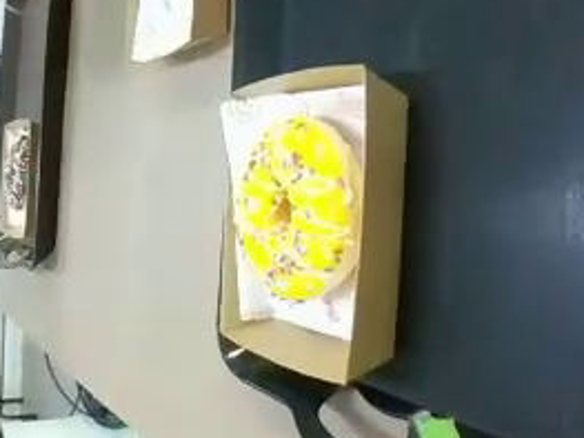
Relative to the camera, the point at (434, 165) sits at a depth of 36.9cm.
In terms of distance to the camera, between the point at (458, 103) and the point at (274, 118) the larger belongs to the point at (274, 118).
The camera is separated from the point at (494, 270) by 33.6cm.
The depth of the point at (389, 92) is 37.2cm.
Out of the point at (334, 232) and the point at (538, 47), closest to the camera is the point at (538, 47).
